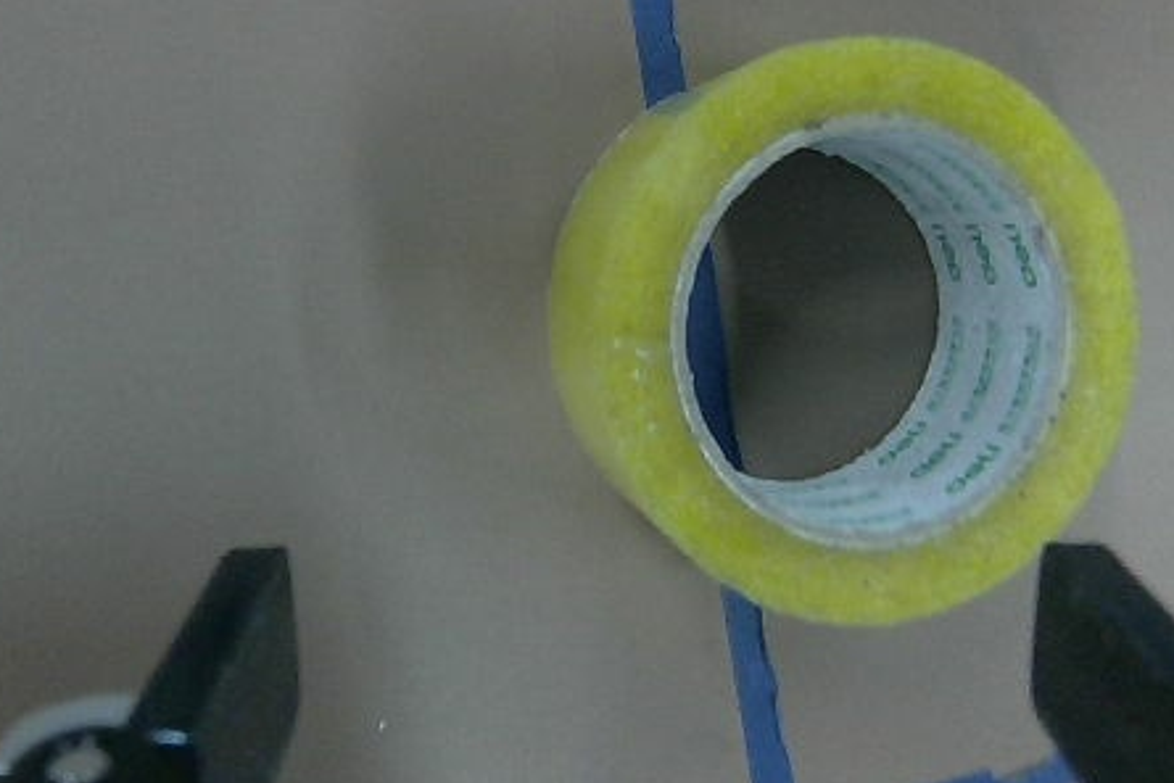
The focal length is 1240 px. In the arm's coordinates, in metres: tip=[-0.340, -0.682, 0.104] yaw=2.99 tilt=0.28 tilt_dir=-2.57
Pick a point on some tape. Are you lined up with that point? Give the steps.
Tape: pixel (618, 367)
Spot straight below the gripper: (530, 449)
Gap right in the image ≈ 0.008 m
Gap up in the image ≈ 0.022 m
Image right, in the arm's axes = (cos(yaw), sin(yaw)) = (cos(2.99), sin(2.99)) = (-0.989, 0.151)
Image up, in the arm's axes = (-sin(yaw), cos(yaw)) = (-0.151, -0.989)
Move = gap right * image right + gap up * image up = 0.008 * (-0.989, 0.151) + 0.022 * (-0.151, -0.989) = (-0.011, -0.021) m
Goal = tip + move = (-0.340, -0.682) + (-0.011, -0.021) = (-0.351, -0.703) m
Length of the move = sqrt((-0.011)^2 + (-0.021)^2) = 0.024 m
Lined up (within 0.02 m)? 0.024 >= 0.02, so no
